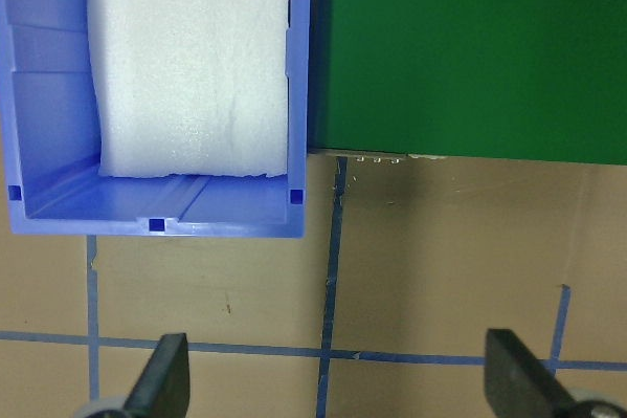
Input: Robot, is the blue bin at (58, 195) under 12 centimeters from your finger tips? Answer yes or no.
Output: no
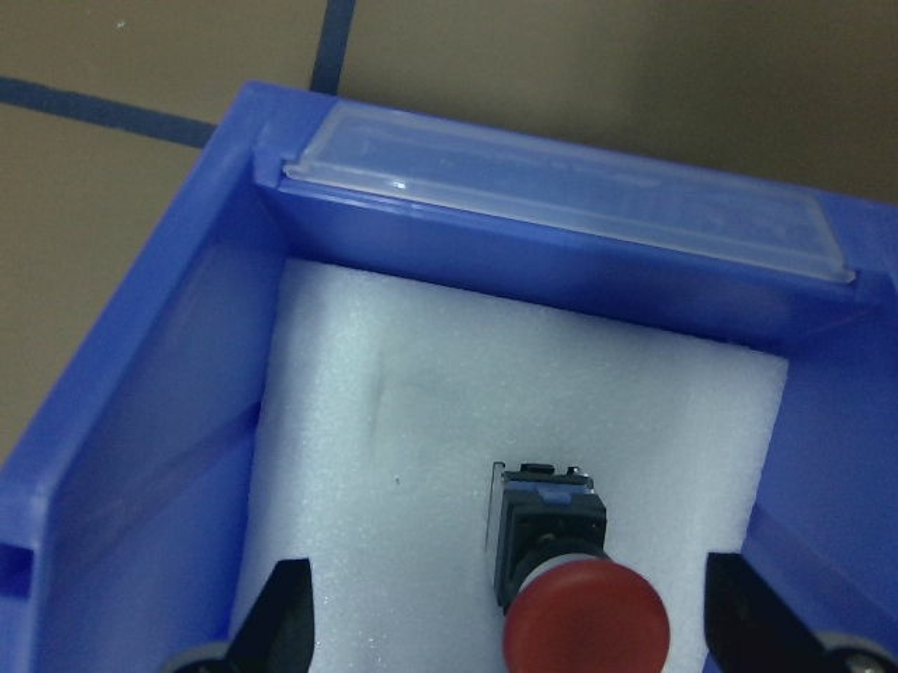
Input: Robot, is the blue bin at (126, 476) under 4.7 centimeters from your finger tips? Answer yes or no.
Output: no
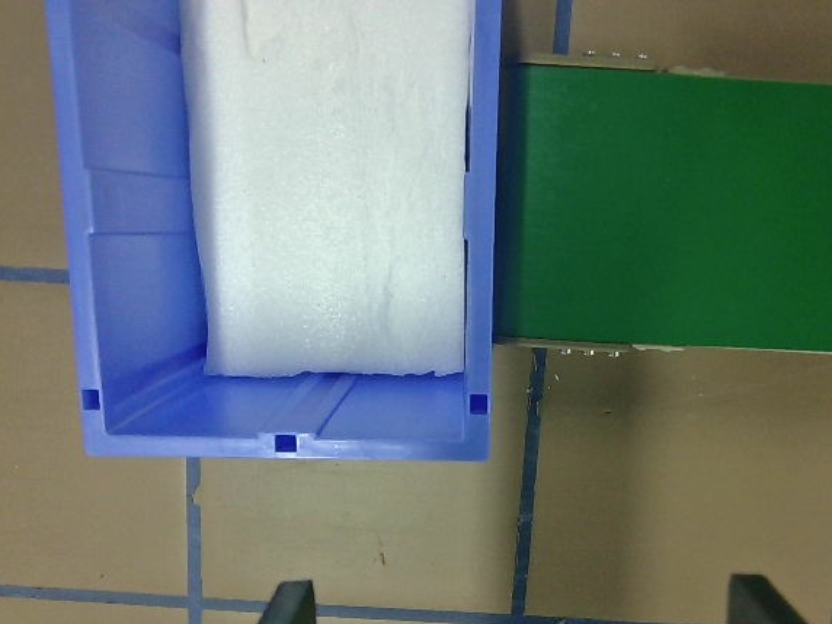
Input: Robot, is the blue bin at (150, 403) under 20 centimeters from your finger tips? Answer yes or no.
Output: no
